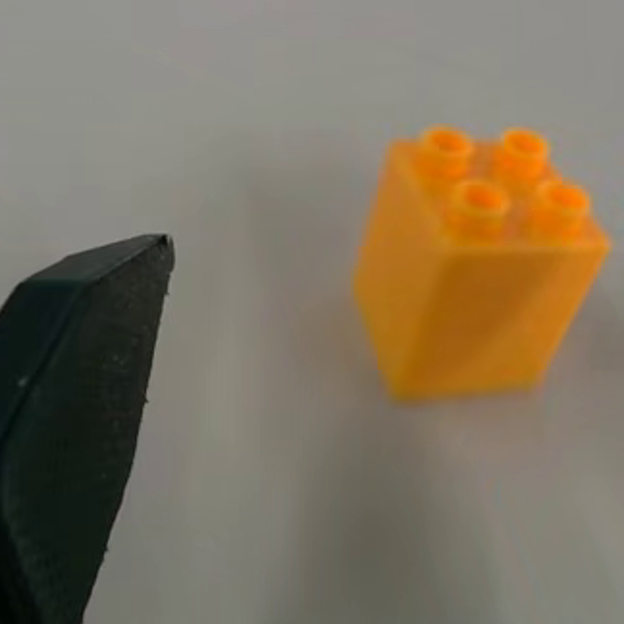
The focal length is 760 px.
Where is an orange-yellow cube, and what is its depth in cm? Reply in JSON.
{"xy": [476, 259], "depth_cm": 14.1}
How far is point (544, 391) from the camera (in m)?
0.160
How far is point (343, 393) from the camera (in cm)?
15.1
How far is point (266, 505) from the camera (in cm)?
12.8
